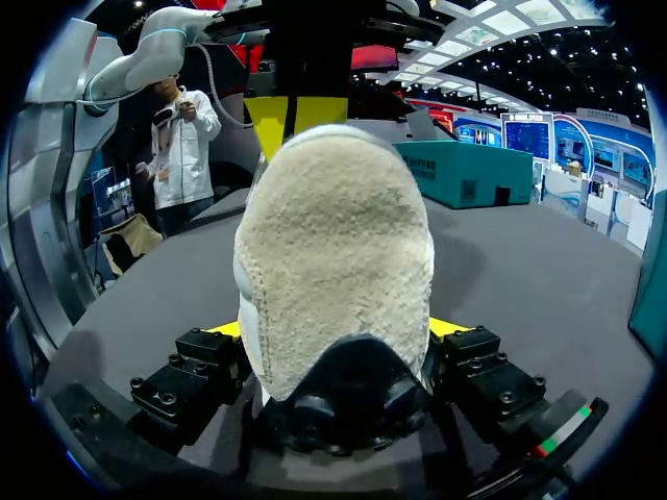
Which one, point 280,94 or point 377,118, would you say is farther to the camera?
point 377,118

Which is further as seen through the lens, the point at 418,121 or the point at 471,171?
the point at 418,121

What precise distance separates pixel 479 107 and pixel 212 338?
742.1 cm

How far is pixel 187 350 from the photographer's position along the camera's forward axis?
6.1 cm

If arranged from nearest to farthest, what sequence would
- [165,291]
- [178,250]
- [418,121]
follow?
[165,291] < [178,250] < [418,121]

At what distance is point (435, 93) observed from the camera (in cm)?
480.3

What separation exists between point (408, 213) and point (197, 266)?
0.945 feet

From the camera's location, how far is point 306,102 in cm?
7.6

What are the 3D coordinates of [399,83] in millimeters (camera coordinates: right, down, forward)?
(1704, -4329, 4848)

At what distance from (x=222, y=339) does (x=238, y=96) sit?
2935 millimetres

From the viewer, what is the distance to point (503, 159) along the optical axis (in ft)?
1.228

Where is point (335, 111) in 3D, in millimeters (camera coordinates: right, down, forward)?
(-1, -51, 78)

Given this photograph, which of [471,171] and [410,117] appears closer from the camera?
[471,171]

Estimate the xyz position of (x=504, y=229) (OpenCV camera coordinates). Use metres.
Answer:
(0.278, -0.017, 0.292)

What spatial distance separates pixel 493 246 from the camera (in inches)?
9.63

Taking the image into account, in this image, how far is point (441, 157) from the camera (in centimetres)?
41.8

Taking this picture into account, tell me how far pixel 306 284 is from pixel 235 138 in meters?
2.738

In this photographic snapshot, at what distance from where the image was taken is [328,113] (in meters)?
0.078

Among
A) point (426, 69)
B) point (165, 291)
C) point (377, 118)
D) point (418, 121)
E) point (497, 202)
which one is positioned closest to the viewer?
point (165, 291)

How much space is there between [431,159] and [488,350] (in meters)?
0.487

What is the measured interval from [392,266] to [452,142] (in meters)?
0.420

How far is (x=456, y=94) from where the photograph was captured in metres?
4.767

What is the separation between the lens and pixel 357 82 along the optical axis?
2220mm
